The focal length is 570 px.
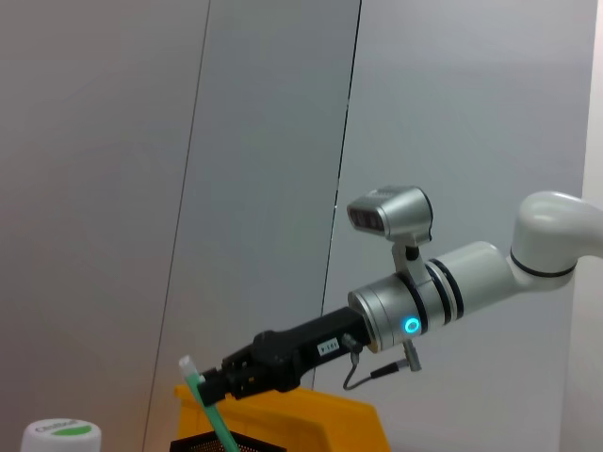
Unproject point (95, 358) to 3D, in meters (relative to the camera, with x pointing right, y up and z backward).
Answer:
(-0.208, -0.136, -0.604)

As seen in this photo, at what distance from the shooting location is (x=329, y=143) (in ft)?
3.31

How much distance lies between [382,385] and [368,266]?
0.20 metres

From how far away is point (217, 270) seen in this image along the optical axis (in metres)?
0.77

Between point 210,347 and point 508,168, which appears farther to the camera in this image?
point 508,168

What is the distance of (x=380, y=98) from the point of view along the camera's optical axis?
103.4 centimetres

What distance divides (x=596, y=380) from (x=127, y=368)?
176.1cm

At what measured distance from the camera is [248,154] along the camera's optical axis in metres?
0.81

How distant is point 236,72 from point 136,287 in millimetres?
318

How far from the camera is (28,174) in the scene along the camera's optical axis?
0.52 metres

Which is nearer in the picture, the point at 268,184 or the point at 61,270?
the point at 61,270

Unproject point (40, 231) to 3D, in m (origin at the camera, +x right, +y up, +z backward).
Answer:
(-0.237, -0.003, -0.538)

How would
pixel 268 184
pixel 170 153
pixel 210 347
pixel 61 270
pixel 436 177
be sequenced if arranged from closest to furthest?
1. pixel 61 270
2. pixel 170 153
3. pixel 210 347
4. pixel 268 184
5. pixel 436 177

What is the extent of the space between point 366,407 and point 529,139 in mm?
522

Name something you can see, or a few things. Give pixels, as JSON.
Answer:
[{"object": "glue", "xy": [196, 376]}]

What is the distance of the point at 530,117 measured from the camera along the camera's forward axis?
923 mm

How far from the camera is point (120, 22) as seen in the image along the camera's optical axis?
59.6 centimetres

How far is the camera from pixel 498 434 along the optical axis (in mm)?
884
